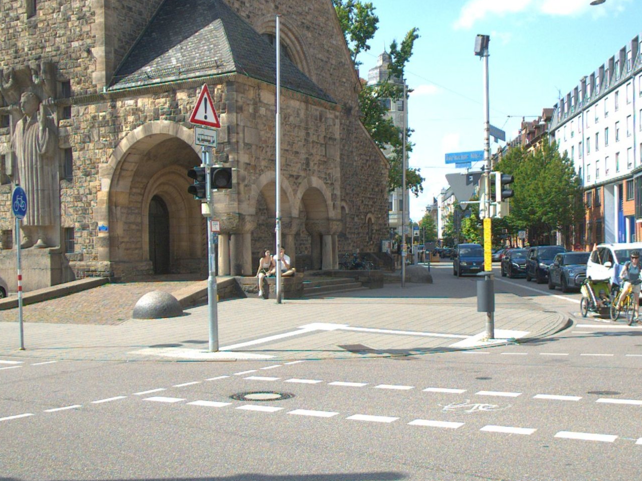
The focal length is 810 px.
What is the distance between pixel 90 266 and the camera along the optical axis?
1112 inches

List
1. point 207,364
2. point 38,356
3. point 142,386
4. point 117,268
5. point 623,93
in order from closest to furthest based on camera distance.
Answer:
point 142,386 → point 207,364 → point 38,356 → point 117,268 → point 623,93

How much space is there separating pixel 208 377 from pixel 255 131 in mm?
15970

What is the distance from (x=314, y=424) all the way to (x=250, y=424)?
614mm

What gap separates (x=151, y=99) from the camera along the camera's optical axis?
26.9 meters

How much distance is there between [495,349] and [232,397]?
6544mm

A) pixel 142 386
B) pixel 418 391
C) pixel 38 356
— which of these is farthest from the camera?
pixel 38 356

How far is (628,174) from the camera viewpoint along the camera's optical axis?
7242cm

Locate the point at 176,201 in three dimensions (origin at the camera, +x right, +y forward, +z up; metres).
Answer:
(-5.74, 32.05, 1.46)

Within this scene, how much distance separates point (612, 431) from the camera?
7.01 meters

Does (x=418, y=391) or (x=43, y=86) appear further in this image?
(x=43, y=86)

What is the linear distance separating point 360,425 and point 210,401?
2.13 meters

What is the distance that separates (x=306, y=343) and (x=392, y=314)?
515 centimetres

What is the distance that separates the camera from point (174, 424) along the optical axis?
300 inches

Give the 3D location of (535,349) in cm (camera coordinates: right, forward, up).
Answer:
(374, 1396, -181)

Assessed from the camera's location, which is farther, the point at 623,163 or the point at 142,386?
the point at 623,163

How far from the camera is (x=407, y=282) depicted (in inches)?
1304

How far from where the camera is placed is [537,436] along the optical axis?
22.8 ft

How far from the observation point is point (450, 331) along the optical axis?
1683cm

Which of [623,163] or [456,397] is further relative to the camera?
[623,163]

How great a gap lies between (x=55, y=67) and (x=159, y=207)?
6.31 metres

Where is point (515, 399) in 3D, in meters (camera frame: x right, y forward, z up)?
(2.11, 8.72, -1.65)

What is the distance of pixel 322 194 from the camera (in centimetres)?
3030
